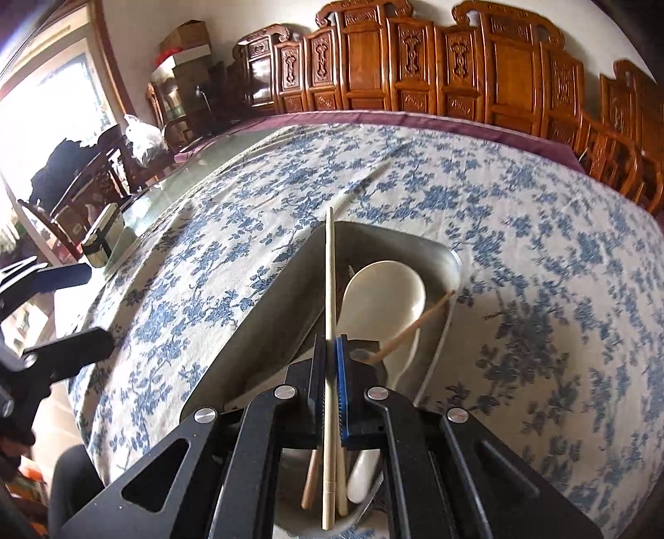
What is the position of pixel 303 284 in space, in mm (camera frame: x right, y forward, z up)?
(-23, 213, -4)

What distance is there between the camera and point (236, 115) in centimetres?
147.3

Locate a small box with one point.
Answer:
[102, 241]

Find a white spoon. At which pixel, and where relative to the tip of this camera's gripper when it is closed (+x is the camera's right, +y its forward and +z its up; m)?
[385, 291], offset (0.038, 0.051, 0.028)

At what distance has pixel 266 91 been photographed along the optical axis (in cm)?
127.0

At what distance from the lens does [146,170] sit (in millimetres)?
1242

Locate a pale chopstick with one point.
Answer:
(330, 269)

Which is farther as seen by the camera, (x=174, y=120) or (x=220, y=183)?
(x=174, y=120)

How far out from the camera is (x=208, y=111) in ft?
4.143

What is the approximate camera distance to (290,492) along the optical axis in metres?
0.129

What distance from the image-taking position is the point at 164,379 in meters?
0.202

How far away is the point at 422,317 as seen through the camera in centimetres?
17.1

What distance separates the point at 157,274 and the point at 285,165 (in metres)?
0.302

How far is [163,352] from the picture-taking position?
224 mm

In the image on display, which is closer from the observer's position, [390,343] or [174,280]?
[390,343]

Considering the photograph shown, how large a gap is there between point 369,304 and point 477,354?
0.098 meters

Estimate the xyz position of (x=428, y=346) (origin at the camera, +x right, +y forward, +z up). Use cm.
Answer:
(7.5, 18.1, -5.1)

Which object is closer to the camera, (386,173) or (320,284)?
(320,284)

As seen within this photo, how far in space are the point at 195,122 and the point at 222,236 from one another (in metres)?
1.574

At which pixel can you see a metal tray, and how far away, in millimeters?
[266, 315], 183 millimeters

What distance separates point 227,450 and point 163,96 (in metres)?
2.060
